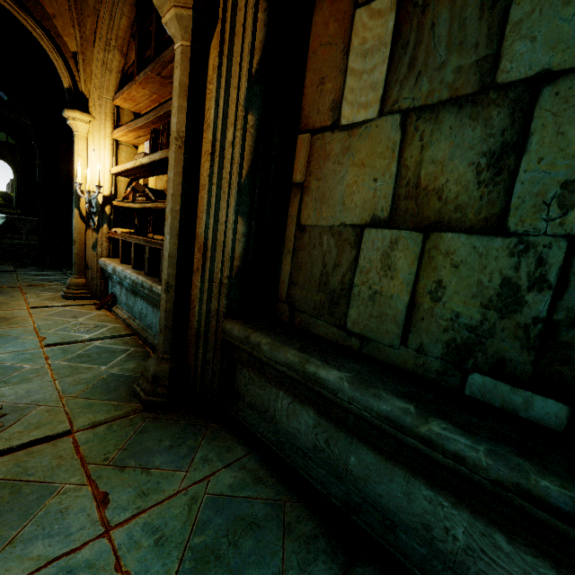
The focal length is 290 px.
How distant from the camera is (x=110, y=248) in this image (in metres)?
5.30

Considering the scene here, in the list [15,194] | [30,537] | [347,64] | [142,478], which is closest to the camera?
[30,537]

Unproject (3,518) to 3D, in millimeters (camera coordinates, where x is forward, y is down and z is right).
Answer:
(1461, 1176, -1445)

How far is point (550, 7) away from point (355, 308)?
5.89ft

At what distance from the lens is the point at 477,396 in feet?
5.17

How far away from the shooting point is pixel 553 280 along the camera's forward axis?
1351 millimetres

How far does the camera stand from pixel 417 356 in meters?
1.80

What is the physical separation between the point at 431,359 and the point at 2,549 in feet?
7.74

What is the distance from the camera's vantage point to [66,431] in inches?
81.3

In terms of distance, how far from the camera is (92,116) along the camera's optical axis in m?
4.88

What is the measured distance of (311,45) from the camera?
2326 mm

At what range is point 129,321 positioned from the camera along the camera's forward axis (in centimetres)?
443

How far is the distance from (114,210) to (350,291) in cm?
496

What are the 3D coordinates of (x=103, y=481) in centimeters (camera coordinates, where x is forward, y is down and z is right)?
(174, 117, -111)

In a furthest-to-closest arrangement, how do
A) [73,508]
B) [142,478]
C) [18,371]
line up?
[18,371] → [142,478] → [73,508]

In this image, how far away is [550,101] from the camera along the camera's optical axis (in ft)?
4.41

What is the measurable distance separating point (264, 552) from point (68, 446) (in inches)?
59.0

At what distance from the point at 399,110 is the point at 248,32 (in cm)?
129

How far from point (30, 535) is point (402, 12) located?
3.57 m

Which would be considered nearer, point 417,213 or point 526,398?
point 526,398

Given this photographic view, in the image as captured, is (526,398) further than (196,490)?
No

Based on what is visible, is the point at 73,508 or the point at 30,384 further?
the point at 30,384

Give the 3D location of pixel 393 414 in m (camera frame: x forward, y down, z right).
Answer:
(1.41, 0.62, 0.52)
